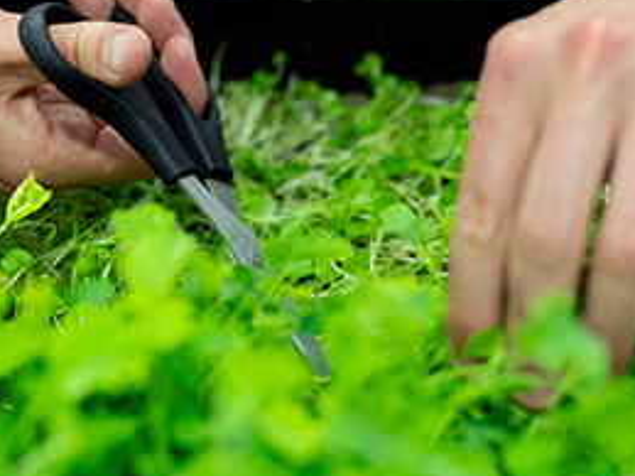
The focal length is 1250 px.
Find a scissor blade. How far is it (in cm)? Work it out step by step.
Location: (248, 256)
Edges: (197, 177), (329, 381)
Apparent size = sqrt((329 - 197)^2 + (381 - 177)^2) = 243 px
Real size: about 8.9 cm
Distance from the camera = focal length * real size / apparent size = 1250 * 8.9 / 243 = 45.8 cm
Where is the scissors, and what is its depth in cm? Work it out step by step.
Location: (163, 141)
Edges: (45, 3), (329, 376)
Apparent size = sqrt((329 - 45)^2 + (376 - 3)^2) = 469 px
Real size: about 17.2 cm
Distance from the camera = focal length * real size / apparent size = 1250 * 17.2 / 469 = 45.8 cm
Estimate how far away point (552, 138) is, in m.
0.361
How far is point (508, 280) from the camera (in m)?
0.377
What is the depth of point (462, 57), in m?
0.593
